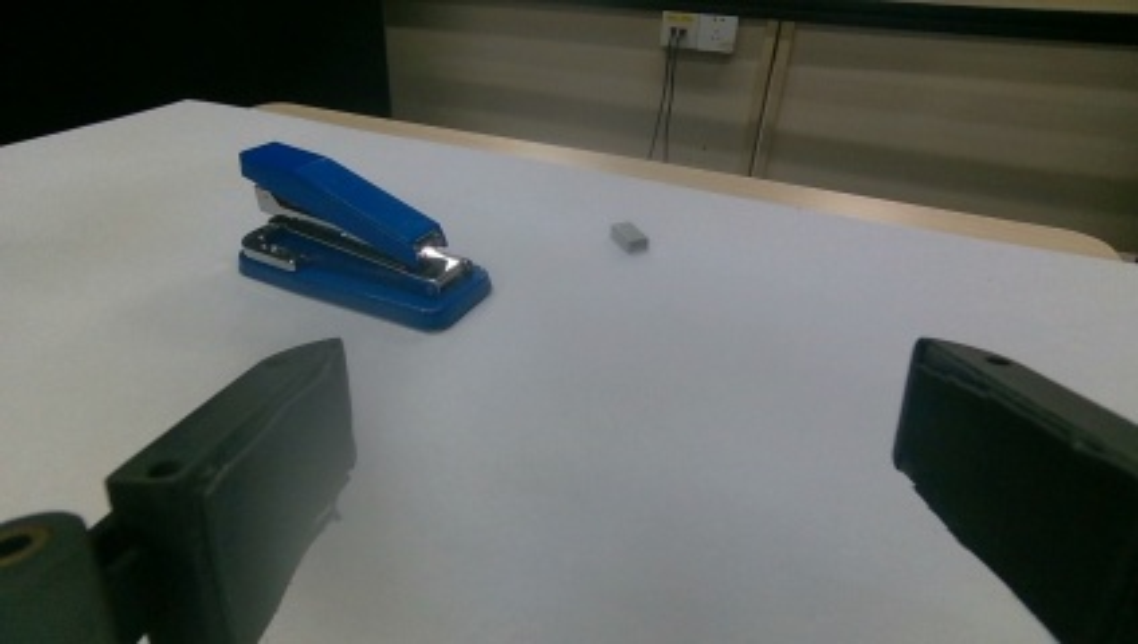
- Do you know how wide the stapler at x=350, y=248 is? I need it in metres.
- 0.057 metres
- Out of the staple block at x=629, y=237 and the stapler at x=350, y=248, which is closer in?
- The stapler
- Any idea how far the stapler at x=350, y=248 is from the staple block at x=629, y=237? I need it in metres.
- 0.149 metres
